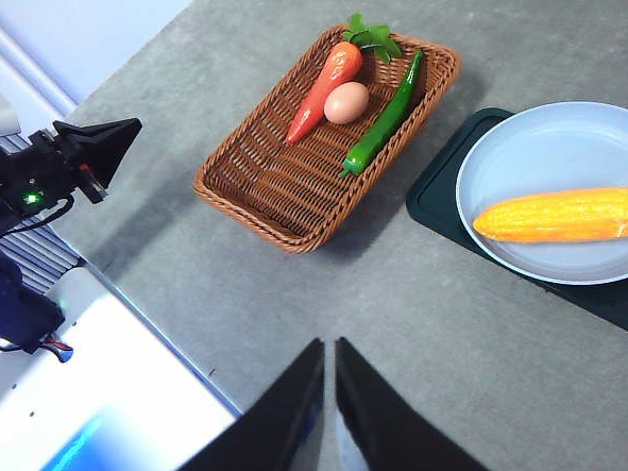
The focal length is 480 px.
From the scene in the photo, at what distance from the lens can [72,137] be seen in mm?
483

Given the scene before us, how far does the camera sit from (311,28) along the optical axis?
0.715 m

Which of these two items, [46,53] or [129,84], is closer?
[129,84]

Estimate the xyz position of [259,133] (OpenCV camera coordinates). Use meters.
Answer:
(-0.065, -0.122, 0.574)

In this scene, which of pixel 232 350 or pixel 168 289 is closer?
pixel 232 350

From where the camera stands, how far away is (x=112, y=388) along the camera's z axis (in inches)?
20.25

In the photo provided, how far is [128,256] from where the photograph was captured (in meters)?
0.601

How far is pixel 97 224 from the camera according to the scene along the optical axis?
64.9cm

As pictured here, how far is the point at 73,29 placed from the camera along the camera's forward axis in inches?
50.11

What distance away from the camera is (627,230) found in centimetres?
38.3

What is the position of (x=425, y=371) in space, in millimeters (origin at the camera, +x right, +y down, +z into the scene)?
(97, 119, 415)

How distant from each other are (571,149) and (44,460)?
2.016ft

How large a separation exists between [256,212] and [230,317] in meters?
0.118

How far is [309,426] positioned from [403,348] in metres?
0.358

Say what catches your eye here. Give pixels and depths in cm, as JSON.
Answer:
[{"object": "light-blue plate", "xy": [531, 143], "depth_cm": 48.0}, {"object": "black tray", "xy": [438, 190], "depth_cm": 49.9}, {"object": "yellow-orange corn", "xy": [562, 216], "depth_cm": 39.8}, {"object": "brown wicker basket", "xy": [267, 201], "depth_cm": 55.9}, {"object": "long green pepper", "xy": [382, 127], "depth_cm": 52.2}, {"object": "carrot", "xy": [321, 86], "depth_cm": 56.6}]

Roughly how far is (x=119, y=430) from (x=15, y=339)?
0.572ft

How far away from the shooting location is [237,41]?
0.759 m

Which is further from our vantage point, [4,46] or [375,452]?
[4,46]
